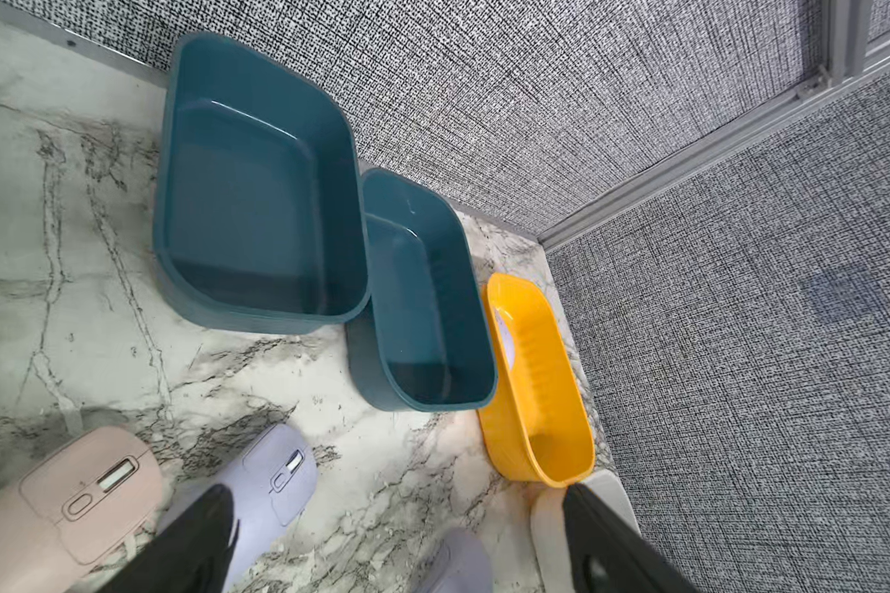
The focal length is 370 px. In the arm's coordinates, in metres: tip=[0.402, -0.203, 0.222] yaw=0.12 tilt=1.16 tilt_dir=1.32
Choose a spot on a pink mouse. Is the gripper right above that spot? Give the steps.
Pink mouse: at (1, 562)
Going straight down, the gripper lands at: (174, 522)
Gap right in the image ≈ -0.072 m
Gap up in the image ≈ -0.016 m
Image right, in the arm's axes = (cos(yaw), sin(yaw)) = (cos(0.12), sin(0.12)) = (0.993, 0.120)
Image up, in the arm's axes = (-sin(yaw), cos(yaw)) = (-0.120, 0.993)
Move = gap right × image right + gap up × image up = -0.072 × (0.993, 0.120) + (-0.016) × (-0.120, 0.993) = (-0.070, -0.025) m
Target = tip + move = (0.402, -0.203) + (-0.070, -0.025) = (0.332, -0.228) m
Length of the move = √((-0.070)² + (-0.025)²) = 0.074 m
Lined up (within 0.02 m)? 0.074 ≥ 0.02, so no
